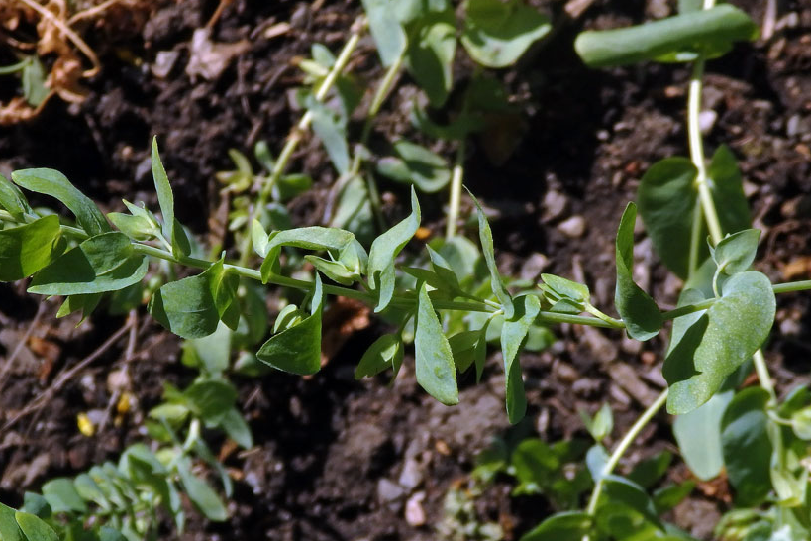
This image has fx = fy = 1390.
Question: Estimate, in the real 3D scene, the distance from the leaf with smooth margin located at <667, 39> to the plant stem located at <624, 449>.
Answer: Around 10.8 cm.

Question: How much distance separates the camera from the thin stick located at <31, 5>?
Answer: 43.3 cm from the camera.

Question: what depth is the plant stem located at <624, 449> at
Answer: It's 37.0 cm away.

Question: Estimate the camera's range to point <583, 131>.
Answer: 42.2 cm or so.

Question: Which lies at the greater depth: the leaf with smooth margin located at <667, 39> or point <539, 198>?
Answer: Point <539, 198>.

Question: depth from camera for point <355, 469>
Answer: About 41.2 cm.

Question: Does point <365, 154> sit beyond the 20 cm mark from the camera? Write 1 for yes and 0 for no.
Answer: 1

